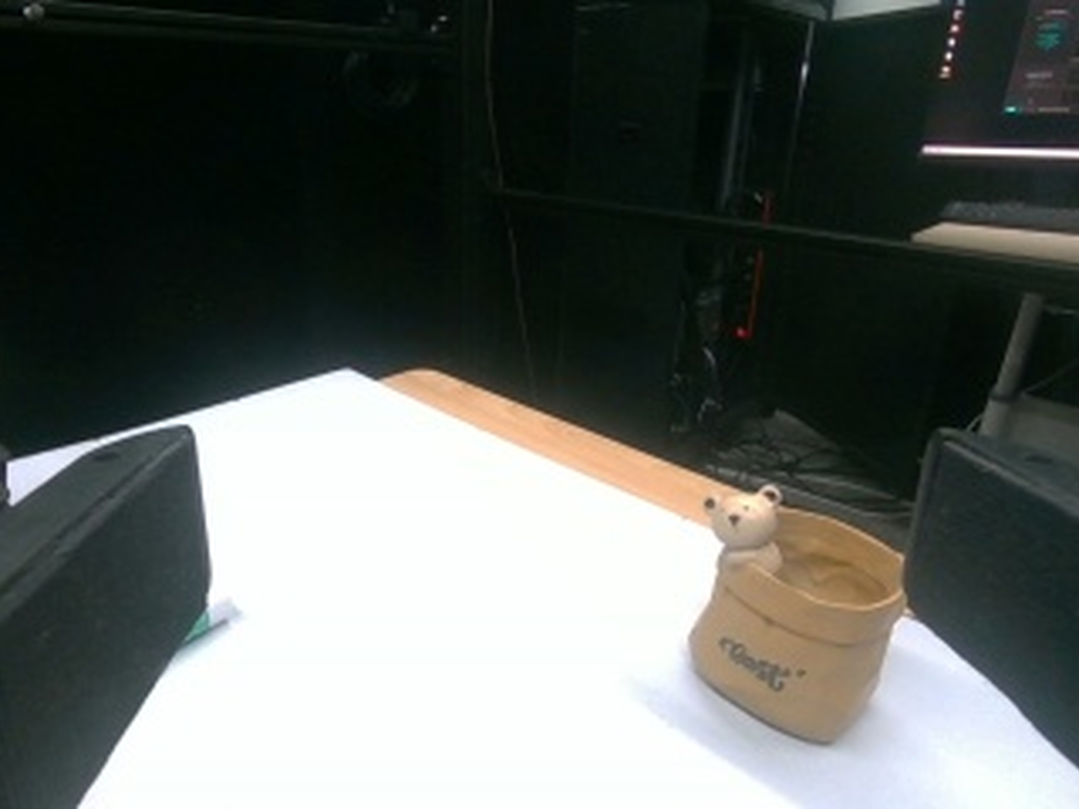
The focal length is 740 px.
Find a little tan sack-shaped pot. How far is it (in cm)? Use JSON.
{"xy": [790, 632], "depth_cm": 30.4}
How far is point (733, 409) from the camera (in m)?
2.086
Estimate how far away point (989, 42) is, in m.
1.276
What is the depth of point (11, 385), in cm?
110.1
